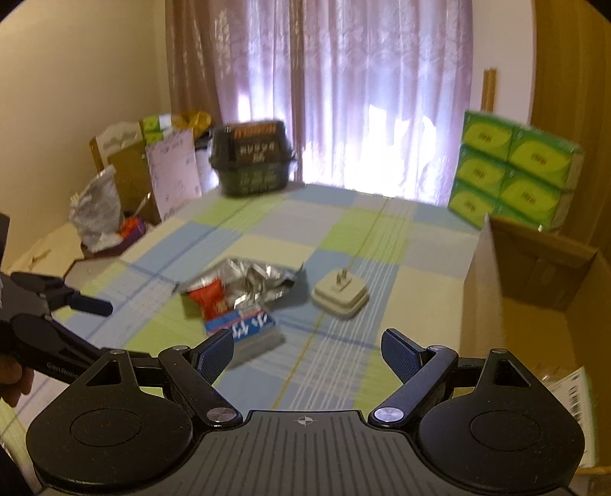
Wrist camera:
Looking through the camera, the open cardboard box near 535,290 is about 13.2 inches away.
The distance separating the spot at 182,160 and the dark green lidded tub near 252,160 is roughly 32.5 inches.
The picture puts the silver foil bag near 256,284 at a depth of 14.8 inches.
The distance separating the red packet near 208,300 and the silver foil bag near 256,284 is roughly 2.7 inches.
In camera coordinates, the dark green lidded tub near 252,160 has a depth of 23.7 inches.
